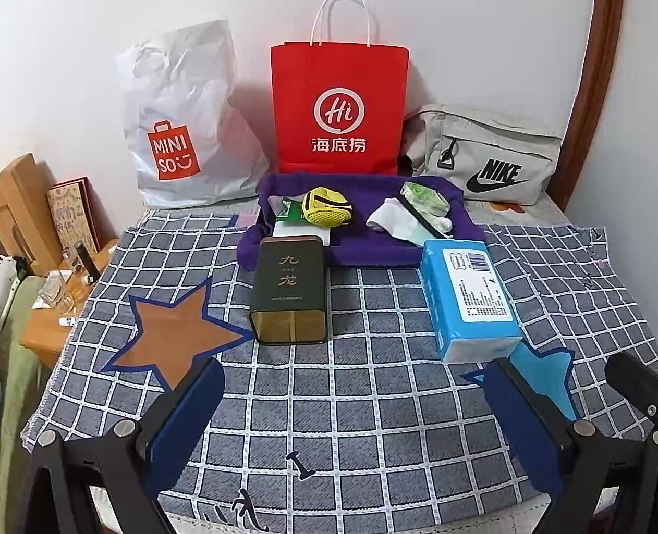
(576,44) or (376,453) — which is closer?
(376,453)

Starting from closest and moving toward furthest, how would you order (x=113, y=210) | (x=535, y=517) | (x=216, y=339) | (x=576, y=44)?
(x=535, y=517) < (x=216, y=339) < (x=576, y=44) < (x=113, y=210)

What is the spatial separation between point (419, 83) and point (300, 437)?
653 mm

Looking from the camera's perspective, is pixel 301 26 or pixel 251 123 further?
pixel 251 123

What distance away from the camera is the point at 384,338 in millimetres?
362

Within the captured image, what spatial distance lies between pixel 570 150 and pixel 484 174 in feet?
1.166

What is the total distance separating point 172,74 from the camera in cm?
36.9

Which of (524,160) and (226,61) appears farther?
(524,160)

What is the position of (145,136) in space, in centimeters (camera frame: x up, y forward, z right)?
(21.6, 44.2, -31.2)

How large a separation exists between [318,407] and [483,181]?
0.505m

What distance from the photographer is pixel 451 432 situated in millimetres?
274

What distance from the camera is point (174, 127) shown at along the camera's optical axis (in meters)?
0.421

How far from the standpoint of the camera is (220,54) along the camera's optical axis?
0.379 meters

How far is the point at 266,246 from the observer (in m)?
0.386

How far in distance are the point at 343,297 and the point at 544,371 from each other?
27.3cm

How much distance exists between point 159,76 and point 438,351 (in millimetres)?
538

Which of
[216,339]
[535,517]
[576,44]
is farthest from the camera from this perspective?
[576,44]

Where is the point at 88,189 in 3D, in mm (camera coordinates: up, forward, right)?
(211, 679, -663)

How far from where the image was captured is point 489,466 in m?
0.241

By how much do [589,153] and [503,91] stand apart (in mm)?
294

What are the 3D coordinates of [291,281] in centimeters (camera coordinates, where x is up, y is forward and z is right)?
(-1.5, 34.2, -4.0)

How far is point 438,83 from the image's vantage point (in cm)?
56.6

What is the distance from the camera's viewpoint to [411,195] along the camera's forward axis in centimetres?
50.1
